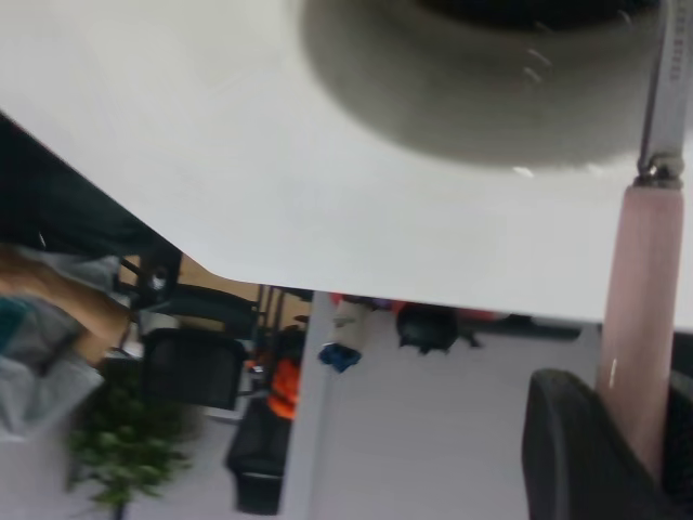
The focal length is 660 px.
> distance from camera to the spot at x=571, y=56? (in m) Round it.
0.26
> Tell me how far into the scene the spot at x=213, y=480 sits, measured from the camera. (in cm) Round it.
465
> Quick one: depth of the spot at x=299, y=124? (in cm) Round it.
37
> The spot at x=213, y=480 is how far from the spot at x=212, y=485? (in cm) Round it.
4
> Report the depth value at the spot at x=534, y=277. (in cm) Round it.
54
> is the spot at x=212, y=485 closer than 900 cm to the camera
yes
